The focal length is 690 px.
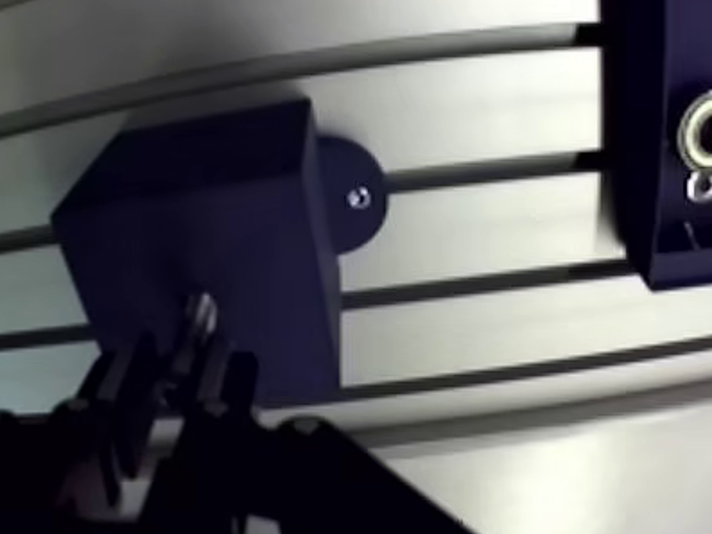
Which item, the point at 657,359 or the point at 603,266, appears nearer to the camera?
the point at 603,266

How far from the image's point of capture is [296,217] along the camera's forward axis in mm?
188

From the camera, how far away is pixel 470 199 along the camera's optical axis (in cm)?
26.4

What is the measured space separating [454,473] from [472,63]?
0.20m

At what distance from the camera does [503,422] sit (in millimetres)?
321

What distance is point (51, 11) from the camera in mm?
219

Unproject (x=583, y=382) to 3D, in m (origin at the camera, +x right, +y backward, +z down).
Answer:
(0.109, -0.313, 0.054)

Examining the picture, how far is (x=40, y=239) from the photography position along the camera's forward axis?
0.895 ft

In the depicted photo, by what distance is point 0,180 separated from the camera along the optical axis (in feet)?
0.82

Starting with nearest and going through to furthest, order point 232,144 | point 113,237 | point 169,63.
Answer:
point 113,237, point 232,144, point 169,63

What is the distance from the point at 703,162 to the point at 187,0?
0.652ft

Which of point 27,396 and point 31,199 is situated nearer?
point 31,199

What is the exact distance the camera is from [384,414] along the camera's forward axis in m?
0.32

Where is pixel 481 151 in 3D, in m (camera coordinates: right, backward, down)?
(0.047, -0.253, -0.043)

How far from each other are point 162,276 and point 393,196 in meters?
0.10

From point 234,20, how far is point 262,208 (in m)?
0.08

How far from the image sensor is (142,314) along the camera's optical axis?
0.20 m

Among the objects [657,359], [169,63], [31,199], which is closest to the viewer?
[169,63]

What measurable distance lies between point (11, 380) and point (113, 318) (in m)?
0.14

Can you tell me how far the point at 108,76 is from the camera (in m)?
0.23

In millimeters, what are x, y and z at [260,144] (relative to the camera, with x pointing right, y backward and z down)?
(-29, -206, -37)

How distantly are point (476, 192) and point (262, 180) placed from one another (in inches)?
4.21
